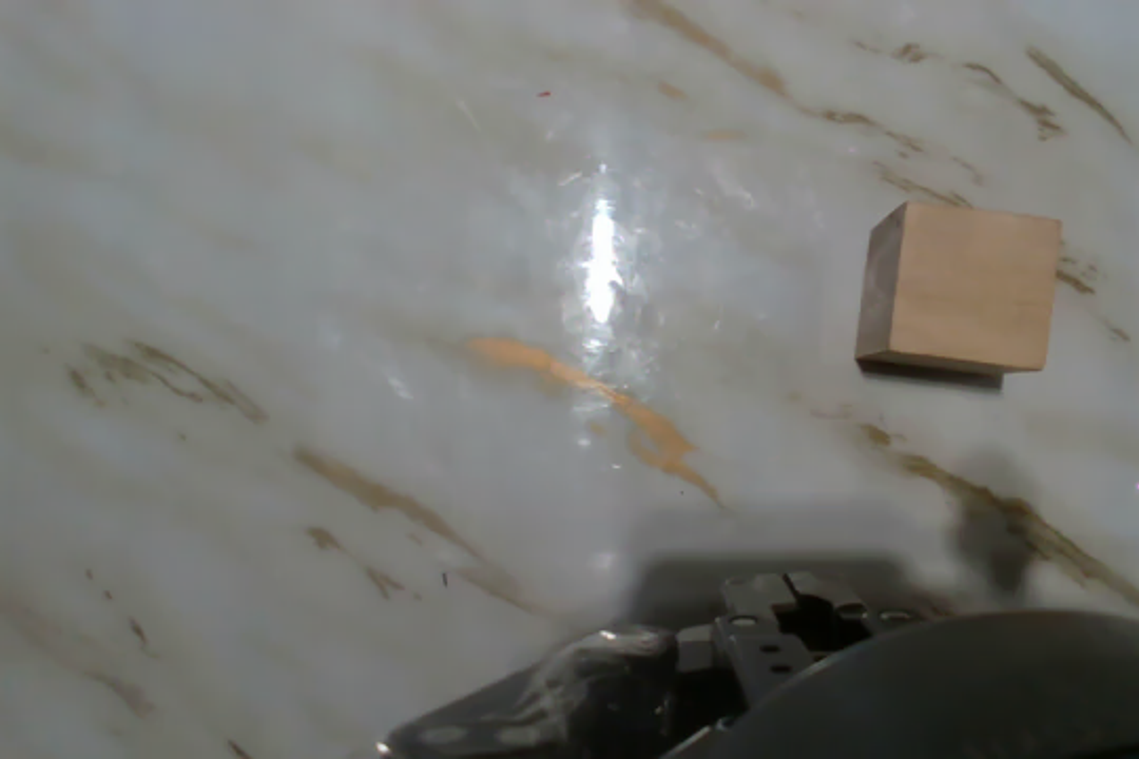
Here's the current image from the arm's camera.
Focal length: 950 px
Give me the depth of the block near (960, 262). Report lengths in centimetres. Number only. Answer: 31.4
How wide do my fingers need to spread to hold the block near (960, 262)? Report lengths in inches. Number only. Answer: 2.4
